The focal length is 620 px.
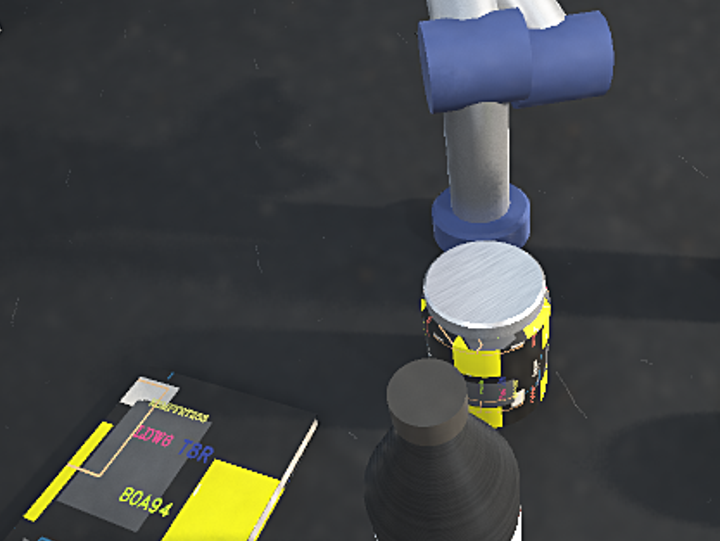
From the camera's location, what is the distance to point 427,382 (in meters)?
0.234

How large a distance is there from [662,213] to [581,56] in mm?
197

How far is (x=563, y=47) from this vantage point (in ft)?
1.596

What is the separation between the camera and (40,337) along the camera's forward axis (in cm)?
61.2

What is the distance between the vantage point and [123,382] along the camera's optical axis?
21.82 inches

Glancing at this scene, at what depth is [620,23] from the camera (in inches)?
35.64

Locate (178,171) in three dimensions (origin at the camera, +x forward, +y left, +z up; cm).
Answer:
(78.7, 22.0, 12.2)

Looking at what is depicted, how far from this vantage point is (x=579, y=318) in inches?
20.18

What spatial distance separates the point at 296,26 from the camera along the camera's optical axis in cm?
107.7

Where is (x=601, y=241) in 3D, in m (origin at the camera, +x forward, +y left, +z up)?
(0.574, -0.233, 0.028)

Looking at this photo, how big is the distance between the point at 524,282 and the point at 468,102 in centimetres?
16.5

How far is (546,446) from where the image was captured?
43.7cm

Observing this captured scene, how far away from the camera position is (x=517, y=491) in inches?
10.34

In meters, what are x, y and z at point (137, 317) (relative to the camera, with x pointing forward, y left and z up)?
(0.610, 0.205, -0.042)
